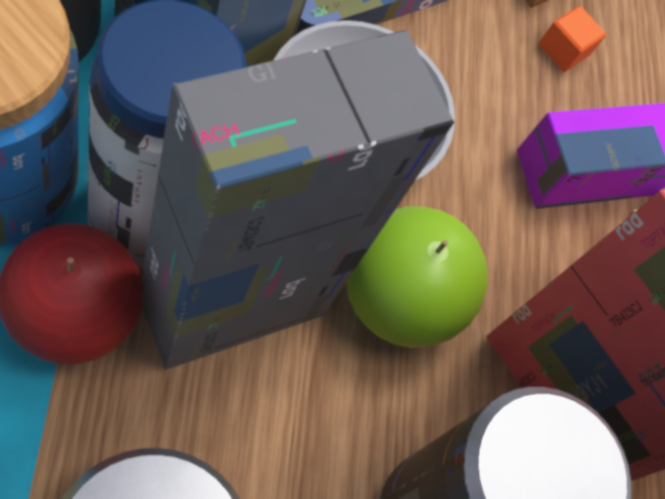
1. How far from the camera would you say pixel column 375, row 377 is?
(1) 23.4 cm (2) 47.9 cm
2
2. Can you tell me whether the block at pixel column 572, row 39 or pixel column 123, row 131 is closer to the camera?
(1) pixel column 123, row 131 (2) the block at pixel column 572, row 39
1
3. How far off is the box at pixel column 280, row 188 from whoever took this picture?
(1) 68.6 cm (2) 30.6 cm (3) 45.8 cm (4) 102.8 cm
2
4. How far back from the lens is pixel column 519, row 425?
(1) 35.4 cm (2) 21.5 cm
1
